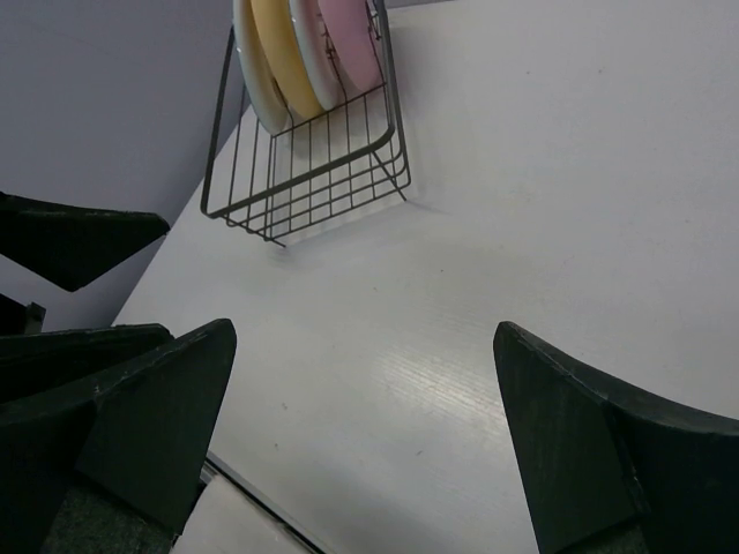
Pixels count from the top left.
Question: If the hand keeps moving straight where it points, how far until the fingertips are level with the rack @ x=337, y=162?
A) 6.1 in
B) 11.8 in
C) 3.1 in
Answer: B

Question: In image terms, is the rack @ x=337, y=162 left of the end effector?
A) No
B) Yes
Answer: B

